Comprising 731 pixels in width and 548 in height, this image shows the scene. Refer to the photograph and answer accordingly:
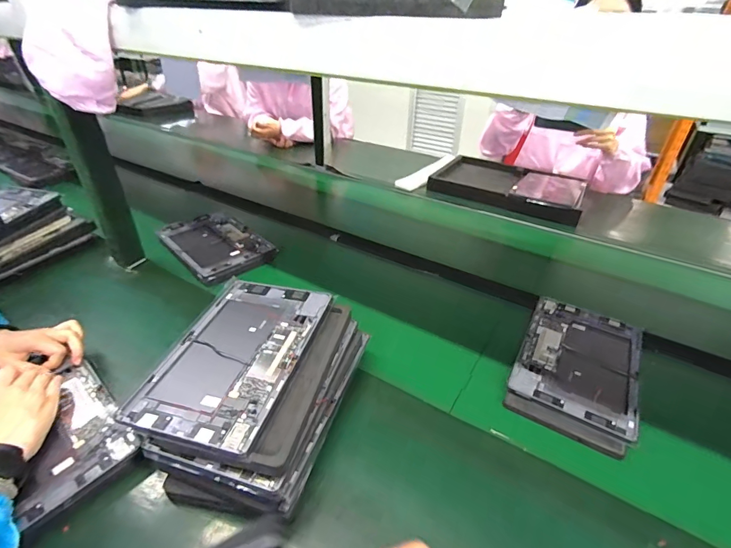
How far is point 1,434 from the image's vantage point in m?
0.44

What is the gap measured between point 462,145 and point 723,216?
1.45 meters

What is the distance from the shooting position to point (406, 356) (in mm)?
596

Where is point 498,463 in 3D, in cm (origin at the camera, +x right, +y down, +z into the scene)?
(17.0, 24.2, 49.4)

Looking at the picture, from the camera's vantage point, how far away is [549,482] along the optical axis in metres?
0.47

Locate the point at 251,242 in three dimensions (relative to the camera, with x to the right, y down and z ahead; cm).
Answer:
(-25.5, -7.0, 86.1)

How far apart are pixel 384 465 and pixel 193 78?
185.0 centimetres

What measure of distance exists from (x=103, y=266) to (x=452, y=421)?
0.78m

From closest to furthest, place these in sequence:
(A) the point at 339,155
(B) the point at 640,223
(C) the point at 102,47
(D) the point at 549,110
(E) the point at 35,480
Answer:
(E) the point at 35,480 → (C) the point at 102,47 → (D) the point at 549,110 → (A) the point at 339,155 → (B) the point at 640,223

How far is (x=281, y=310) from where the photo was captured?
54.5cm

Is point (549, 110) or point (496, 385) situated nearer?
point (496, 385)

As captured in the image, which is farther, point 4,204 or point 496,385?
point 4,204

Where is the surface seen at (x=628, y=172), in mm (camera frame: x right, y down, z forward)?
(766, -295, 1129)

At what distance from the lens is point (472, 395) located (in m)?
0.56

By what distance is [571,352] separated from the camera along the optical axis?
2.039ft

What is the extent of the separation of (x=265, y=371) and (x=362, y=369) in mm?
147

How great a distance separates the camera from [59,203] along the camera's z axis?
0.90 metres

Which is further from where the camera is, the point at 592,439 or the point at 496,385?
the point at 496,385

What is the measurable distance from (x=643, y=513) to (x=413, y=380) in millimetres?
294

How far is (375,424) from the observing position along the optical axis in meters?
0.52

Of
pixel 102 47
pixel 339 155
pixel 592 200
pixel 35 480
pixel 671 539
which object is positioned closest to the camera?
pixel 671 539

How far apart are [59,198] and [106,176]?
0.866 feet

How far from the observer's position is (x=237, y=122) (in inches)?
99.81
